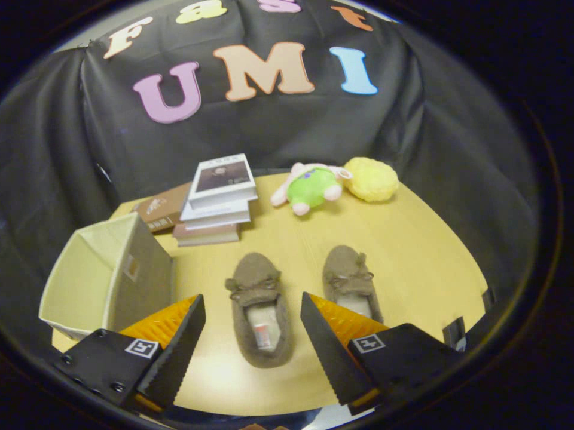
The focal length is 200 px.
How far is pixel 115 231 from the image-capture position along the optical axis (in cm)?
28.5

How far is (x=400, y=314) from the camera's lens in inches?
10.44

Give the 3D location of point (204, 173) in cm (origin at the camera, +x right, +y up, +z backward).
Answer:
(-25.6, 15.4, -56.6)

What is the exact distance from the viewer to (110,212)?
76.3 centimetres

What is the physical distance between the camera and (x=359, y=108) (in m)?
0.68

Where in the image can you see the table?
(423, 251)

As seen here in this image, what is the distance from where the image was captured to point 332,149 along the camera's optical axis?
809 mm

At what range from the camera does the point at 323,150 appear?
0.81 m

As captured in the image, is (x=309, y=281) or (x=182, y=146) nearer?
(x=309, y=281)

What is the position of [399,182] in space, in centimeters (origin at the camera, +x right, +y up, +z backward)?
(43.6, 14.3, -65.4)

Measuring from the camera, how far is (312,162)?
2.796 feet

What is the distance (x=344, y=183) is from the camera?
23.32 inches

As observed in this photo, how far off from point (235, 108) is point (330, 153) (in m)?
0.47

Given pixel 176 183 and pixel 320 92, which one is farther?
pixel 176 183

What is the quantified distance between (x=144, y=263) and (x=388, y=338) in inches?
13.84

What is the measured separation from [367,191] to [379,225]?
11.9 cm

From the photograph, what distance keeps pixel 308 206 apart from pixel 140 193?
0.92 metres

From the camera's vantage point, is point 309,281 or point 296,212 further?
point 296,212
